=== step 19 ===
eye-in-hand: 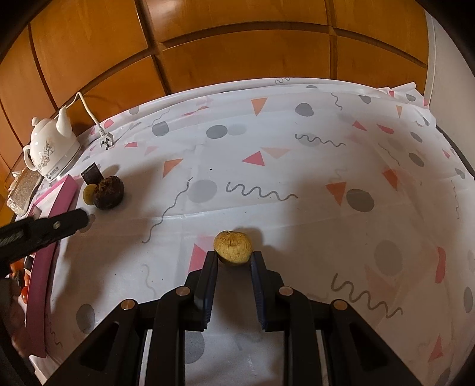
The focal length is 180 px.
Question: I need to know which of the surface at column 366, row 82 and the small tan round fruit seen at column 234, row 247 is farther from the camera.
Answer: The surface at column 366, row 82 is farther.

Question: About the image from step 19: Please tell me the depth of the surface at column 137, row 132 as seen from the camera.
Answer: About 313 mm.

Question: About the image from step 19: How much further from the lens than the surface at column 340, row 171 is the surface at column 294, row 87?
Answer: by 141 mm

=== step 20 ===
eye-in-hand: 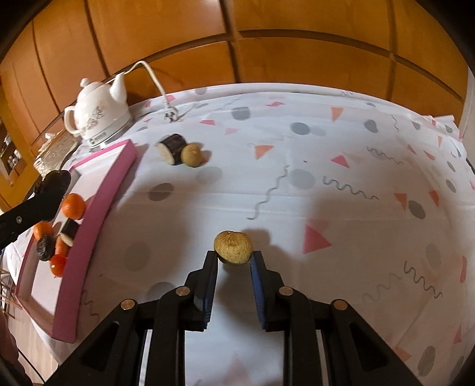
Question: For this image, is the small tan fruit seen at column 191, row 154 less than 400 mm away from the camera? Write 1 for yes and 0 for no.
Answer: 1

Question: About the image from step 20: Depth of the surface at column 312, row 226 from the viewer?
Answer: That's 150 mm.

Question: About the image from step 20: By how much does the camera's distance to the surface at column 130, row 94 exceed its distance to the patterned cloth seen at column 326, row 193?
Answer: It's 230 mm farther away.

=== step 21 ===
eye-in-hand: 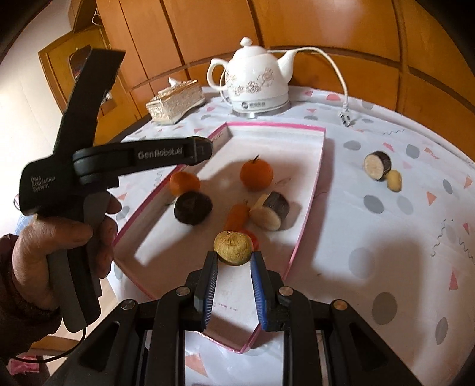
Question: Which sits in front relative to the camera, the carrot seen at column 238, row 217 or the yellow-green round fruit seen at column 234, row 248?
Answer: the yellow-green round fruit

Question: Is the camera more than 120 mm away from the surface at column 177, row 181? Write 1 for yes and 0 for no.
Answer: 1

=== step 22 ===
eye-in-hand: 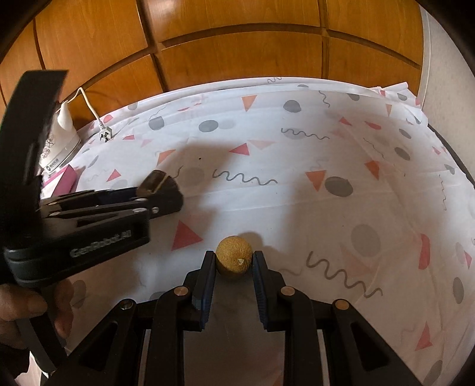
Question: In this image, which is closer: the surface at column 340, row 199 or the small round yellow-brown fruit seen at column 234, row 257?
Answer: The small round yellow-brown fruit seen at column 234, row 257.

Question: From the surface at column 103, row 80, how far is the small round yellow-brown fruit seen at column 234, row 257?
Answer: I get 530 mm.

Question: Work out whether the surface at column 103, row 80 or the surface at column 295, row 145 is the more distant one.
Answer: Probably the surface at column 103, row 80.

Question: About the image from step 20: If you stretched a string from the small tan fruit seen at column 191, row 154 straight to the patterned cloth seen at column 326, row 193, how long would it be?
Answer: Approximately 158 mm.

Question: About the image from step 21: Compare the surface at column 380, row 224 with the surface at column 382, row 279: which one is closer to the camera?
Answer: It's the surface at column 382, row 279.

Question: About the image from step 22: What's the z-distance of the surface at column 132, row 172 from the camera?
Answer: Looks like 220 mm.

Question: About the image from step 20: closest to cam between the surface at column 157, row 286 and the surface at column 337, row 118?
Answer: The surface at column 157, row 286.

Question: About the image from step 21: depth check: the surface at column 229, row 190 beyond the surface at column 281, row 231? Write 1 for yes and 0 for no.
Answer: 1

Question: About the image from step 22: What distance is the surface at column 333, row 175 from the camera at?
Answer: 170 mm.

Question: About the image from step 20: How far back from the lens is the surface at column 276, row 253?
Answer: Looks like 139 mm.

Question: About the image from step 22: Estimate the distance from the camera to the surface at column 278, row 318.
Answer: 65 mm or so.

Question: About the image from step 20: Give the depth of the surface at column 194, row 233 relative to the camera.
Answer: Its depth is about 160 mm.

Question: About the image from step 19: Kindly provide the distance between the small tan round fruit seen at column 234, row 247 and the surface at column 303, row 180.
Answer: About 101 mm, straight-line.

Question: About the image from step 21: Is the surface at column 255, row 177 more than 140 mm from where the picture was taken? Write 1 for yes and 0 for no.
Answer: 1

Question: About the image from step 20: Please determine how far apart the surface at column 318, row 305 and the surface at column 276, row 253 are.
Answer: roughly 69 mm

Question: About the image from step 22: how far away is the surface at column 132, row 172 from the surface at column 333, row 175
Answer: That's roughly 249 mm.

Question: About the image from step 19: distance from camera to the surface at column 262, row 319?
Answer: The surface at column 262, row 319 sits about 69 mm away.

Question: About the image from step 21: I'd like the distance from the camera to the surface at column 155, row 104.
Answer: That's 464 mm.

